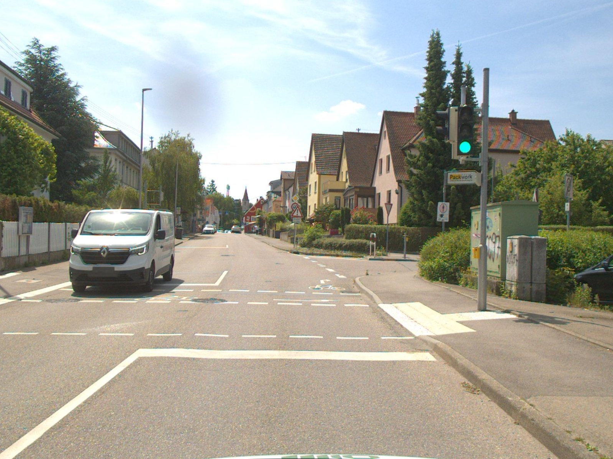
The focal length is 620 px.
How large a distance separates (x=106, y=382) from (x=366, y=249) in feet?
100

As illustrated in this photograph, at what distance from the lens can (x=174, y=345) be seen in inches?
330

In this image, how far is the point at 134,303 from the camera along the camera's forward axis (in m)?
13.3

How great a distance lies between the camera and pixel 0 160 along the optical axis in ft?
95.6

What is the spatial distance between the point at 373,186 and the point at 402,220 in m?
16.1

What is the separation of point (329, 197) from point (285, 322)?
5752cm

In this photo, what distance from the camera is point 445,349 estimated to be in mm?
7813

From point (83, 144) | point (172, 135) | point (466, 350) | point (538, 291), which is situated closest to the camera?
point (466, 350)

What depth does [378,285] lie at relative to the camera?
17.3 metres

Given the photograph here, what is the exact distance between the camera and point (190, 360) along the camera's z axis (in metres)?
7.53

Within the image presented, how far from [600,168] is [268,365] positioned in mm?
37876

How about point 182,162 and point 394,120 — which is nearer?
point 394,120

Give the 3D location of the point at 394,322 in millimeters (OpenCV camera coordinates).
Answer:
(1532, 1551, 10847)

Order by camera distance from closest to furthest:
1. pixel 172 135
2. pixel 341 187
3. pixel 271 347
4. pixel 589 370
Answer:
pixel 589 370 → pixel 271 347 → pixel 341 187 → pixel 172 135

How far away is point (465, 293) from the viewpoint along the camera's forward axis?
14.9m

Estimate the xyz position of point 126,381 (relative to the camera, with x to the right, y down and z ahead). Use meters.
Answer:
(-1.86, 1.50, 6.37)

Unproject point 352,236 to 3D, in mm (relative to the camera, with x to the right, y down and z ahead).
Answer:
(3270, 509, 43966)

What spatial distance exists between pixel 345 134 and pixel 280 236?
13.1m

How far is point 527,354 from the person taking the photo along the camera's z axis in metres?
7.41

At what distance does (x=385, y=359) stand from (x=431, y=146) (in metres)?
30.4

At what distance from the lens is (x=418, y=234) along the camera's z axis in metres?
37.3

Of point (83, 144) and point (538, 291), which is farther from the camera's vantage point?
point (83, 144)
